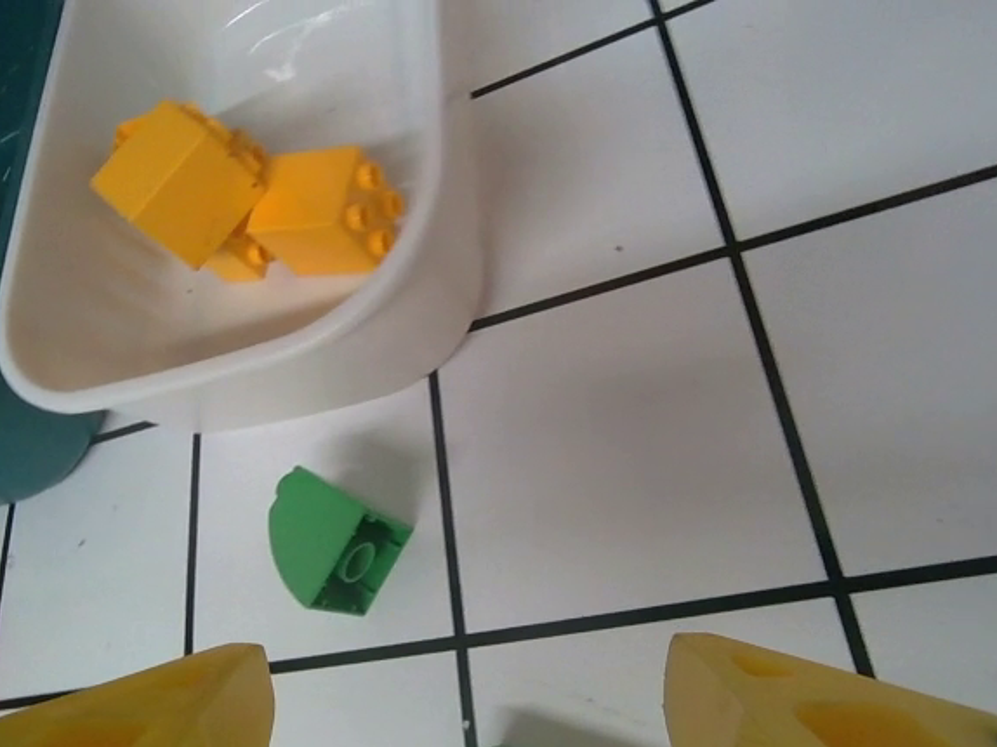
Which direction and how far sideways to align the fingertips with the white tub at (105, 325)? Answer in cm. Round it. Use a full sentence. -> The lateral shift required before the jaws line up with the white tub at (105, 325) is 13 centimetres to the left.
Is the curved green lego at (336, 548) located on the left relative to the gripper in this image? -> Yes
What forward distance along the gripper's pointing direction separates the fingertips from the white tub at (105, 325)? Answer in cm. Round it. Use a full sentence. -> The approach depth from the fingertips to the white tub at (105, 325) is about 18 centimetres.
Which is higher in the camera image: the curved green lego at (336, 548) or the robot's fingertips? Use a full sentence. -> The curved green lego at (336, 548) is higher in the camera image.
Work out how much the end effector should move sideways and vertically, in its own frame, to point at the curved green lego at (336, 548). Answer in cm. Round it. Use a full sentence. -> Aligning the claw with the curved green lego at (336, 548) in the tool frame takes 3 centimetres to the left and 4 centimetres down.
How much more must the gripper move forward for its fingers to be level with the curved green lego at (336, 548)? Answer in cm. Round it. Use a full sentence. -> Along the tool axis, the curved green lego at (336, 548) sits beyond the tool tip by 8 centimetres.
